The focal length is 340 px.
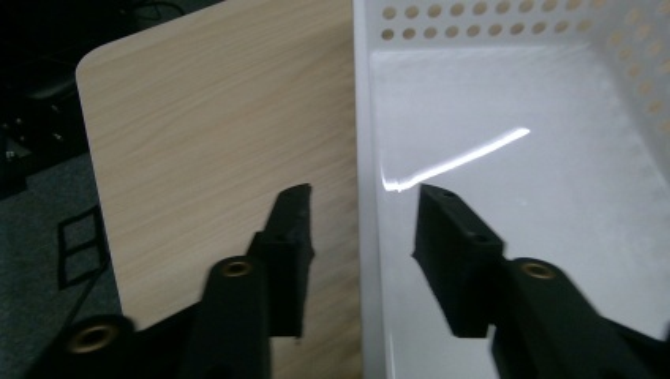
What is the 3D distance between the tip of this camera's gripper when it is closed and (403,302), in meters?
0.070

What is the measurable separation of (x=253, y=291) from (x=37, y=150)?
1.381m

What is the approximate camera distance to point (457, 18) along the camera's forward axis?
0.220 metres

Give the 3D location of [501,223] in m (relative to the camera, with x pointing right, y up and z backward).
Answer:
(0.087, -0.018, -0.175)

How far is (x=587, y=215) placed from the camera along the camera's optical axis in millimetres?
174

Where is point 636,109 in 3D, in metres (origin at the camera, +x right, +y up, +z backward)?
(0.178, 0.047, -0.200)

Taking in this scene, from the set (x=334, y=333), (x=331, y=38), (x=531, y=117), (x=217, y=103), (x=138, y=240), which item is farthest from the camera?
(x=331, y=38)

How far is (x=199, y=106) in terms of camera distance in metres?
0.229

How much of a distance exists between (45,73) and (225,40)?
1168mm

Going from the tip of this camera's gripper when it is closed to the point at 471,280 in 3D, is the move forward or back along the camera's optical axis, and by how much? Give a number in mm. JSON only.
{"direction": "back", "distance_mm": 39}

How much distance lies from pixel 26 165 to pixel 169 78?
116.4 cm

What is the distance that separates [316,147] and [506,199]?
0.359 feet

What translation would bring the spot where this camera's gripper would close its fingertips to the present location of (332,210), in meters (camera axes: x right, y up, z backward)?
(-0.011, -0.005, -0.073)

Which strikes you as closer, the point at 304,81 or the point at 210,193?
the point at 210,193

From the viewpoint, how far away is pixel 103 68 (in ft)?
0.840

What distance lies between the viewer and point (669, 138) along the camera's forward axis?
18.2cm

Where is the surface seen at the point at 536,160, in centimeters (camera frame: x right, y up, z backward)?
(11.5, 1.6, -19.2)

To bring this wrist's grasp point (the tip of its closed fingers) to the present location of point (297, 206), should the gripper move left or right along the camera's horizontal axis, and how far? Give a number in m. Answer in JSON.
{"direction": "left", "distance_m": 0.020}

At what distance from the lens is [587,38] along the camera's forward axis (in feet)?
0.748

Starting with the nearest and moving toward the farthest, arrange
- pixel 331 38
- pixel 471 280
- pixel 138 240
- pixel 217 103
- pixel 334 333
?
pixel 471 280
pixel 334 333
pixel 138 240
pixel 217 103
pixel 331 38

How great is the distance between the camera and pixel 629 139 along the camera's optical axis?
195mm

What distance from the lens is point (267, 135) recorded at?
0.700ft

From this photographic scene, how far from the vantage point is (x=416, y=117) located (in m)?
0.212

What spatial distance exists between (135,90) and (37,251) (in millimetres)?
971

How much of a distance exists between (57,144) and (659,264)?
1.403m

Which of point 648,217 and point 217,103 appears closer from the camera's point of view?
point 648,217

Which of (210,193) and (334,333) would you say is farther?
(210,193)
